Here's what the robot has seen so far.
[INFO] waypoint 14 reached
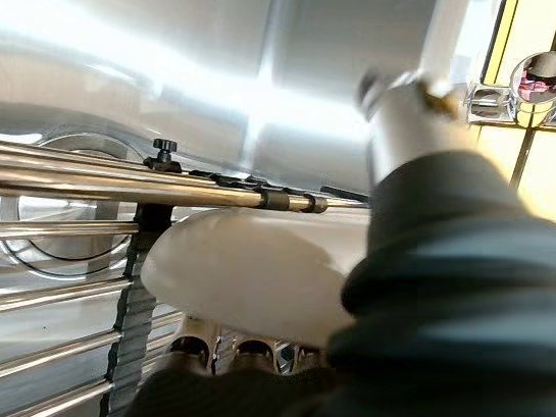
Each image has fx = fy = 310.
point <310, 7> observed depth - 12.4 inches
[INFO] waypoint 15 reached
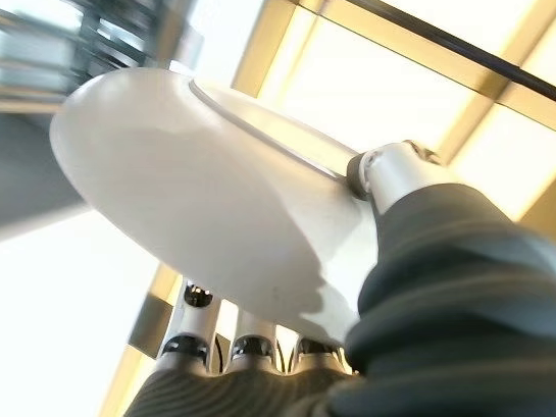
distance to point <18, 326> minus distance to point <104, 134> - 7.6 inches
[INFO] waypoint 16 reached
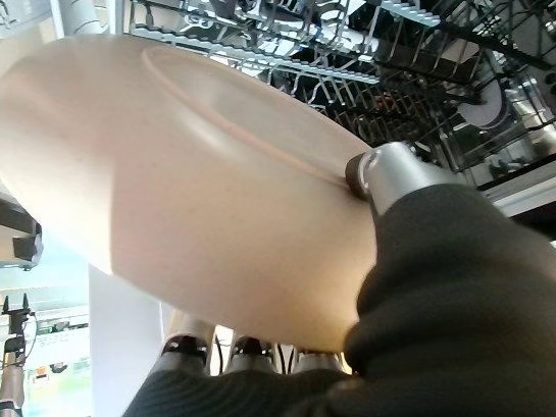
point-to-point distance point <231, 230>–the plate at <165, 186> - 0.8 inches
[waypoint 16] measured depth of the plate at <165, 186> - 3.3 inches
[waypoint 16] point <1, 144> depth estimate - 3.7 inches
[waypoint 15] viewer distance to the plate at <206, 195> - 3.3 inches
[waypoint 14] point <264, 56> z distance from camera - 13.7 inches
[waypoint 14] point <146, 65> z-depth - 11.0 inches
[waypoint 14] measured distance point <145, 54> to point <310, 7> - 6.6 inches
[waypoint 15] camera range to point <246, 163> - 3.5 inches
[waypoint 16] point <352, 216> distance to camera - 3.9 inches
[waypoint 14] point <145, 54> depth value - 10.8 inches
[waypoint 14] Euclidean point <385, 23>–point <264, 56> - 5.1 inches
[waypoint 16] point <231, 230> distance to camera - 3.3 inches
